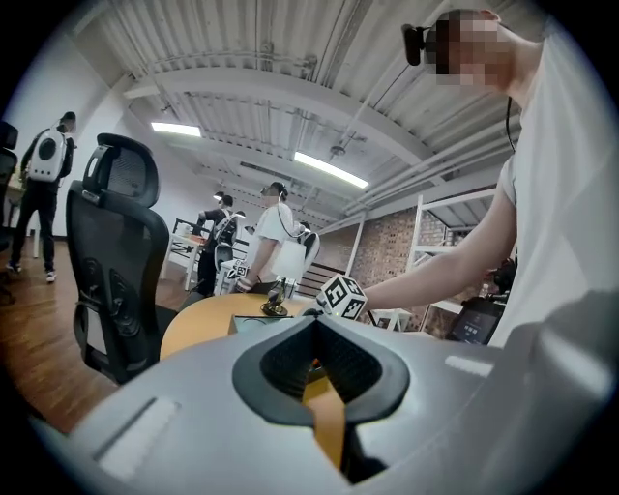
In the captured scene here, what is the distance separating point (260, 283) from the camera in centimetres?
87.7

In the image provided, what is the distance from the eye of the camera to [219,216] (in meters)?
1.86

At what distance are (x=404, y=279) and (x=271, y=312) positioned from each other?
539 mm

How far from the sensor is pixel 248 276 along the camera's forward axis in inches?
33.54

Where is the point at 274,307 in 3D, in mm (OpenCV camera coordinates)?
(-167, 276, 622)

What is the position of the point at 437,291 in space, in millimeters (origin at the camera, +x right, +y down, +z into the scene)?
(278, 97, 254)

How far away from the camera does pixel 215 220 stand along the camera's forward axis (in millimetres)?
1846

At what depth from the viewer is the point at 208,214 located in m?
1.84

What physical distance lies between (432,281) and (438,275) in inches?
0.78

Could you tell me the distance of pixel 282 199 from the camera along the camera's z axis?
1187mm

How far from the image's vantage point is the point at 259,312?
0.58 m

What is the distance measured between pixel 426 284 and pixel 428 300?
42mm

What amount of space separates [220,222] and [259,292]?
1474 mm

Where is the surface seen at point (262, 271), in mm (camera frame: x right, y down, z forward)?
(-324, 160, 942)

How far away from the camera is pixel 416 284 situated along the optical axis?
28.1 cm

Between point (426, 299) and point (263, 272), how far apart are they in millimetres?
889

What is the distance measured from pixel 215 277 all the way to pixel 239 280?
1.50 meters

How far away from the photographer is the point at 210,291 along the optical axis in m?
1.89
